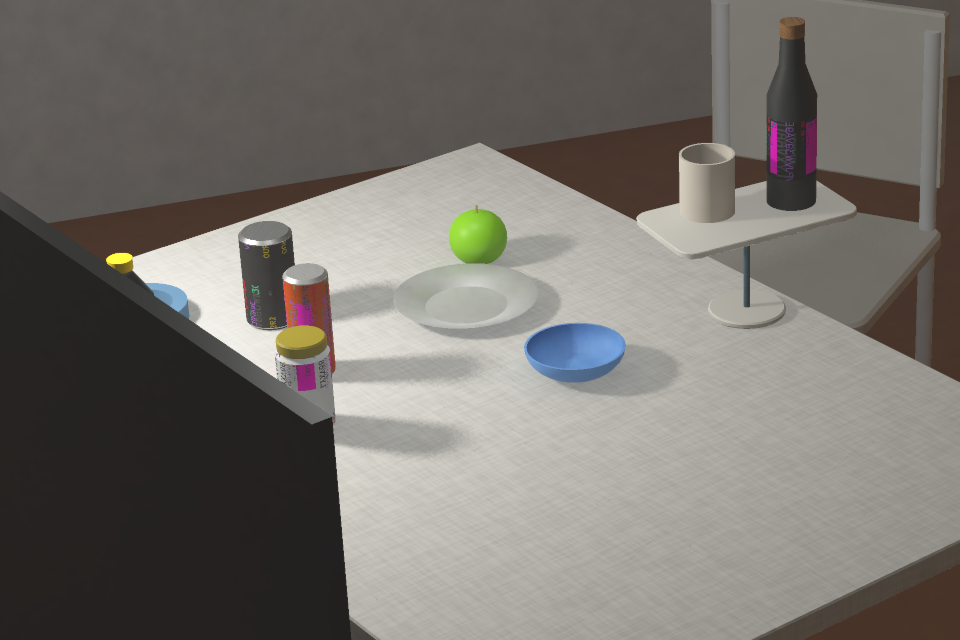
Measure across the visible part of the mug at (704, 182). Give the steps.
Physical size: about 6.5 cm
Edges: (679, 182), (734, 182)
Size in the image = 734 - 679 = 55 px
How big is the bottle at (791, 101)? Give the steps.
Physical size: about 23.7 cm
Edges: (791, 17), (791, 210)
Size in the image = 210 - 17 = 193 px
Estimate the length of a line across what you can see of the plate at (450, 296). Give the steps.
Physical size: about 17.9 cm
Edges: (393, 301), (537, 290)
Size in the image = sqrt((537 - 393)^2 + (301 - 290)^2) = 144 px
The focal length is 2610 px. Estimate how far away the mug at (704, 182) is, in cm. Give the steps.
Depth = focal length * physical size / size in the image = 2610 * 6.5 / 55 = 308.5 cm
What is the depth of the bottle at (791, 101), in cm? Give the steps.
Depth = focal length * physical size / size in the image = 2610 * 23.7 / 193 = 320.5 cm
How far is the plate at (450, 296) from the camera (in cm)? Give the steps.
Depth = focal length * physical size / size in the image = 2610 * 17.9 / 144 = 324.4 cm
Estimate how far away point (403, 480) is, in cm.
288.6
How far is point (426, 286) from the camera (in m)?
3.291
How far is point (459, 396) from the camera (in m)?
3.051
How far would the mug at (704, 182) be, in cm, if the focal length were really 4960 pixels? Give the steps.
Depth = focal length * physical size / size in the image = 4960 * 6.5 / 55 = 586.2 cm
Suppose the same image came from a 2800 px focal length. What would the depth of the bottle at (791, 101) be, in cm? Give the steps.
Depth = focal length * physical size / size in the image = 2800 * 23.7 / 193 = 343.8 cm
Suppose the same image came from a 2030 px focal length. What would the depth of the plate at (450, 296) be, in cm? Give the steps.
Depth = focal length * physical size / size in the image = 2030 * 17.9 / 144 = 252.3 cm
